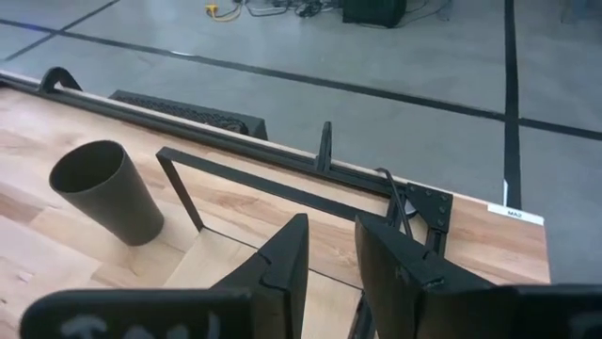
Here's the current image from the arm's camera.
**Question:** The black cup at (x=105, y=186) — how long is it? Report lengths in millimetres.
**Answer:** Approximately 138 millimetres.

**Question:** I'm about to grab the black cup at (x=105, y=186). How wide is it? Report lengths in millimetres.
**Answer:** Around 80 millimetres, I'd say.

